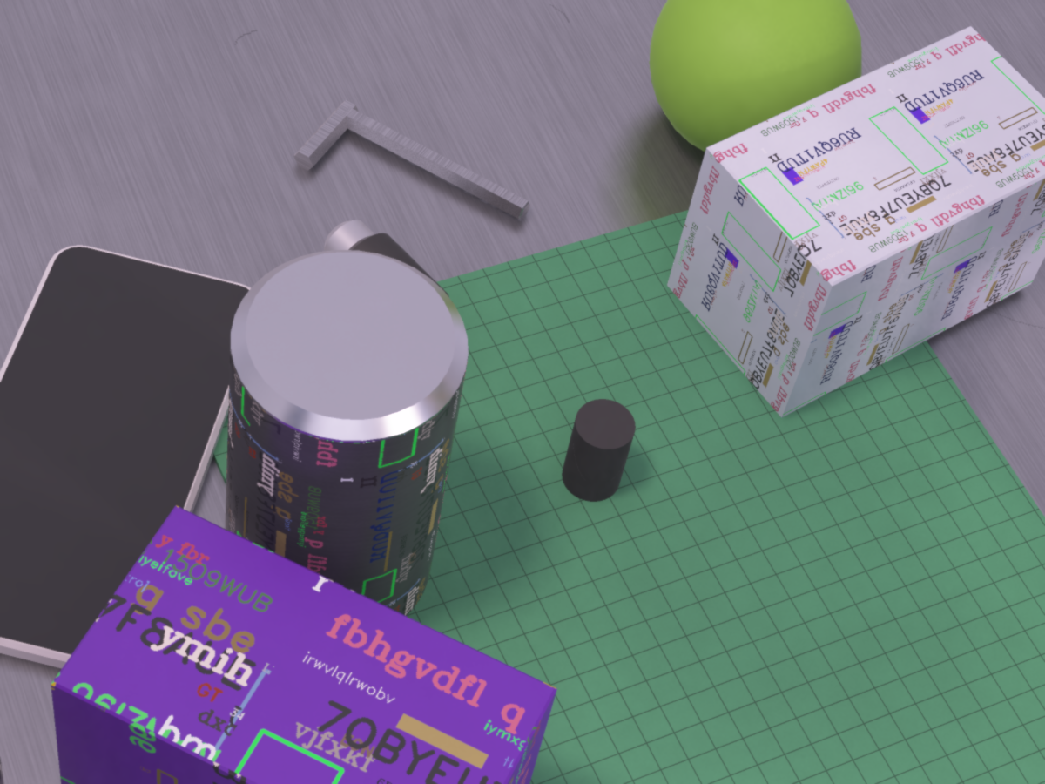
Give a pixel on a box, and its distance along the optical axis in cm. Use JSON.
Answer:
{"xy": [866, 219], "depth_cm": 72.0}

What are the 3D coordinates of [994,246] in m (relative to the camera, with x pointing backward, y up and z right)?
(-0.761, 0.050, 0.163)

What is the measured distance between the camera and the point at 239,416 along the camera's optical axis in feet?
2.012

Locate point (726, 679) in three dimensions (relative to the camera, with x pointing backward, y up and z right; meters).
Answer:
(-0.700, -0.091, 0.065)

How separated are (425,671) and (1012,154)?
0.287 m

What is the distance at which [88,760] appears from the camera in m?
0.613

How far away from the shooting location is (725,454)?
0.751m

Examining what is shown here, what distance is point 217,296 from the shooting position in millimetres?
756

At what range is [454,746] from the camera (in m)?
0.589

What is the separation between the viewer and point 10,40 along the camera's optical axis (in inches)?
32.42

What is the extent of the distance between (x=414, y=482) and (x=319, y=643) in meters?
0.054

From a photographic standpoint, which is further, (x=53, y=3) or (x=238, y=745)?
(x=53, y=3)

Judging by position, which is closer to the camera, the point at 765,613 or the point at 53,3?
the point at 765,613

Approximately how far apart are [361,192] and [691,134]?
0.402ft

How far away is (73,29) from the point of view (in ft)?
2.726

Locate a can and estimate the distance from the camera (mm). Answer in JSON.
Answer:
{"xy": [345, 419], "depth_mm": 592}

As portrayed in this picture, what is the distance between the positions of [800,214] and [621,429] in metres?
0.091

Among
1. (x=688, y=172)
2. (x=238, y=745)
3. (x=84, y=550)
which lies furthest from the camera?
(x=688, y=172)

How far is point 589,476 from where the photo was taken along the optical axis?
721 millimetres
